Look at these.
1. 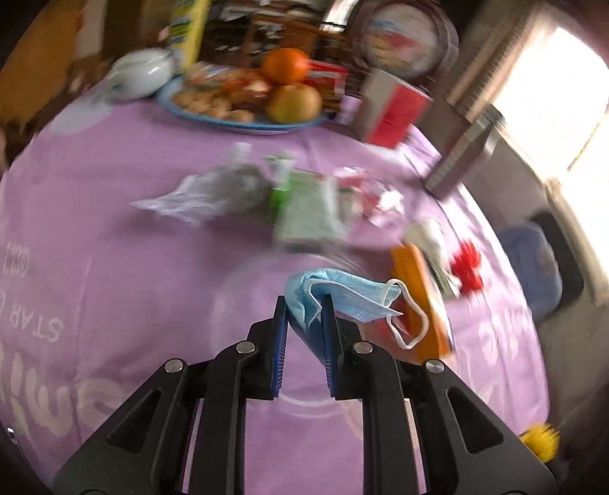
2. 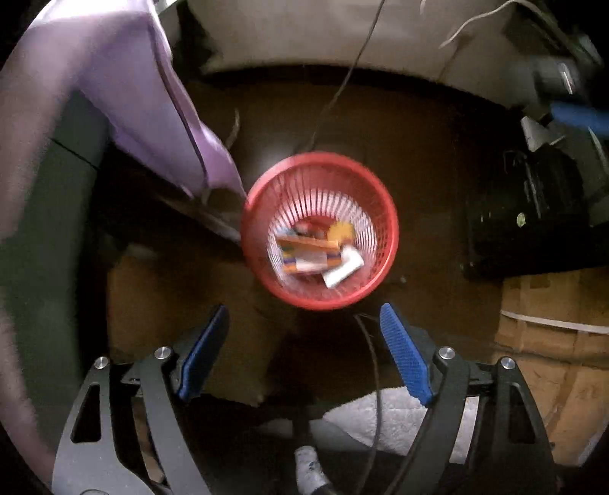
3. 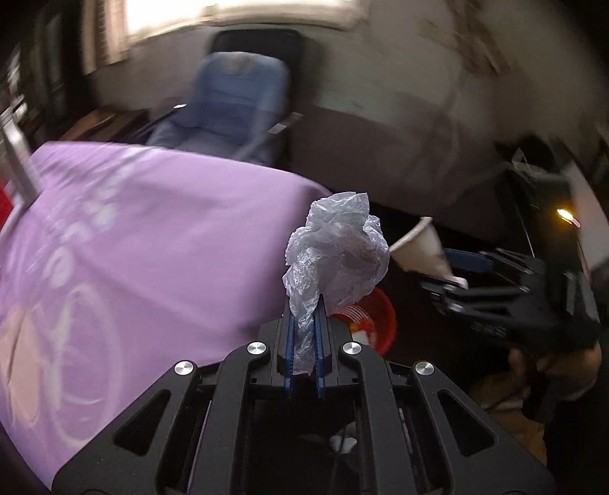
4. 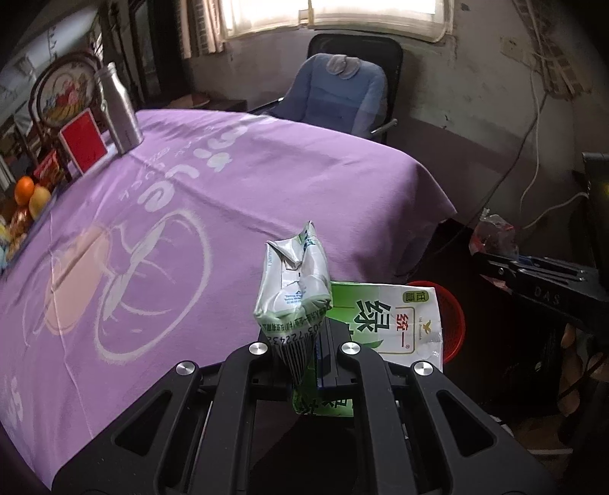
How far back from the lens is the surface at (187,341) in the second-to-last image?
0.136 meters

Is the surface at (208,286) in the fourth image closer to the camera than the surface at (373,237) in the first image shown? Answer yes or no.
Yes

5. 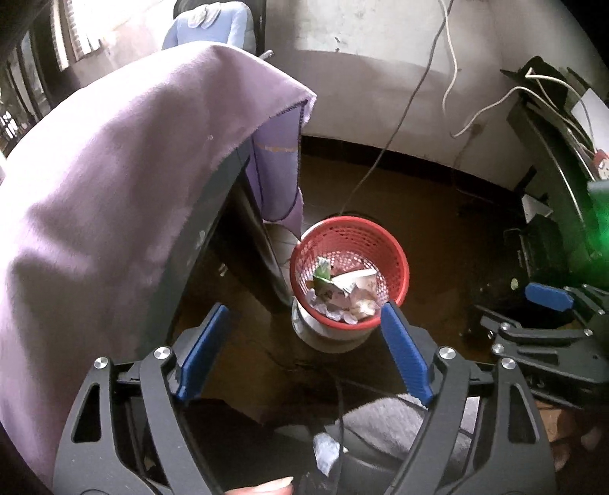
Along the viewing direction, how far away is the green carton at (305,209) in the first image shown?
0.178 meters

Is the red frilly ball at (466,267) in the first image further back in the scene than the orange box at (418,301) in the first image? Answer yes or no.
Yes

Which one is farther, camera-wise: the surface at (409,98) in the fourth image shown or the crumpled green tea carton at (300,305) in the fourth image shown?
The surface at (409,98) in the fourth image shown

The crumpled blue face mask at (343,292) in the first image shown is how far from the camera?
0.123 meters

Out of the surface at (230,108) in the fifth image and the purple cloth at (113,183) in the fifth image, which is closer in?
The purple cloth at (113,183) in the fifth image

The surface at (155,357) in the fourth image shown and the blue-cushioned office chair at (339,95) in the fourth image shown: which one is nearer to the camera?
The surface at (155,357) in the fourth image shown

